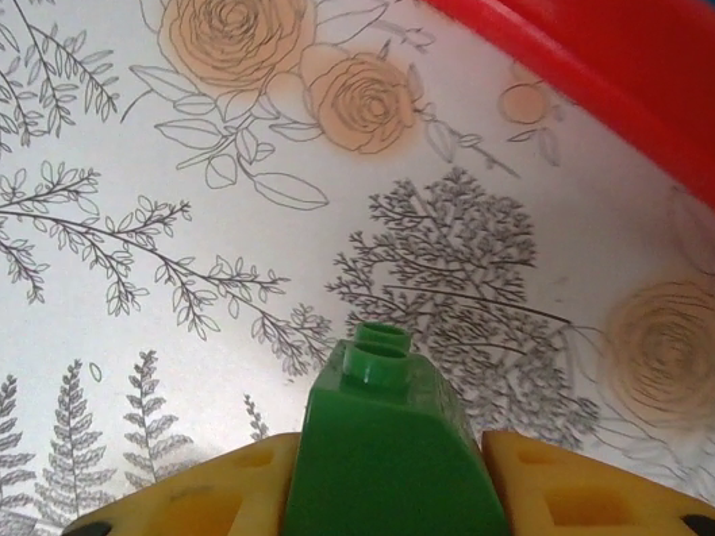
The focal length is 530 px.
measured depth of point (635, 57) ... 10.0cm.
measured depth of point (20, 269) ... 14.5cm.
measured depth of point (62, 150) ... 14.5cm.
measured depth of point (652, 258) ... 13.6cm.
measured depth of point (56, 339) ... 14.5cm.
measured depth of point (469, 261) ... 13.9cm.
